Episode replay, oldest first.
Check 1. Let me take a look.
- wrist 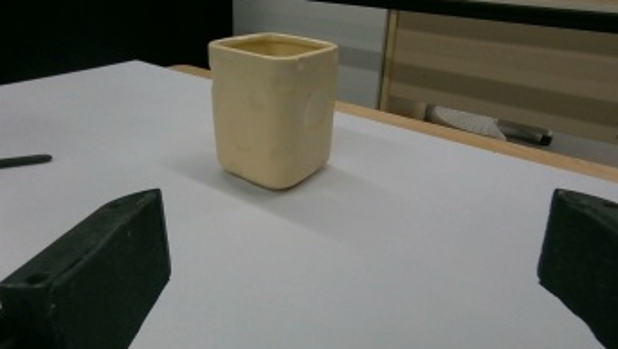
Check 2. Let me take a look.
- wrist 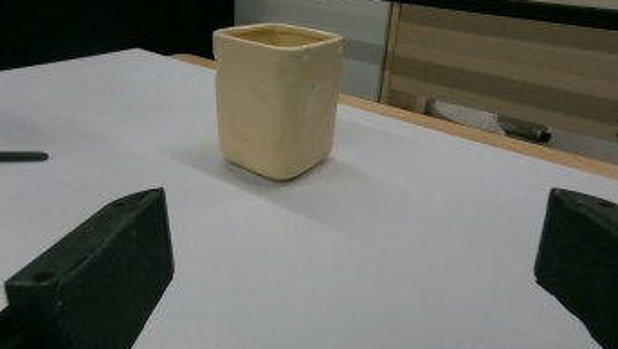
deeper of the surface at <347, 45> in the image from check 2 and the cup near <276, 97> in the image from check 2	the surface at <347, 45> in the image from check 2
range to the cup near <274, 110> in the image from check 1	28.0 cm
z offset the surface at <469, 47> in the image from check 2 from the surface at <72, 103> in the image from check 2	88.1 cm
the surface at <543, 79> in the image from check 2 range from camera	124.9 cm
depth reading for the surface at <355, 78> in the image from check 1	160.2 cm
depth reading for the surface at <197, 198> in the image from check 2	29.5 cm
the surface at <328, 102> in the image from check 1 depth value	32.0 cm
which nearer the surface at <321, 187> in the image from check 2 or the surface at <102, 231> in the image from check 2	the surface at <102, 231> in the image from check 2
